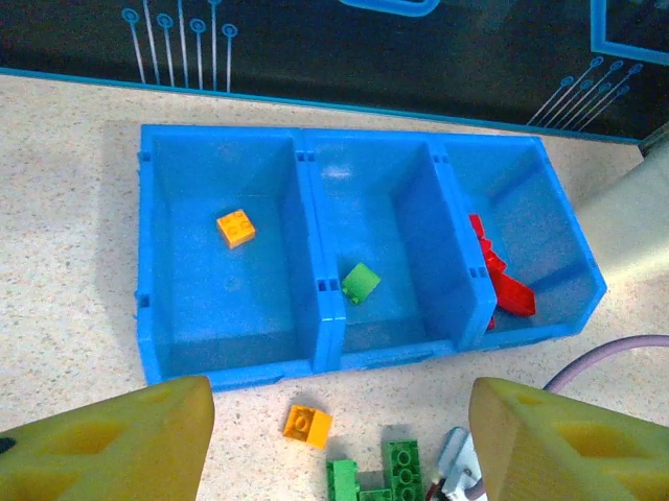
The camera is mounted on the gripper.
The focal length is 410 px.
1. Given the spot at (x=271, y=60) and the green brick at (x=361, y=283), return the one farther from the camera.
The spot at (x=271, y=60)
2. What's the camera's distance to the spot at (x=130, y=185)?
18.3 inches
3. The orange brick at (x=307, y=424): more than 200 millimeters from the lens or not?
Yes
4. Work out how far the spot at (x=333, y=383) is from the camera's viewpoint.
16.9 inches
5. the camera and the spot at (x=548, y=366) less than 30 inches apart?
Yes
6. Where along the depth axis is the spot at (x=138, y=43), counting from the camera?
19.4 inches
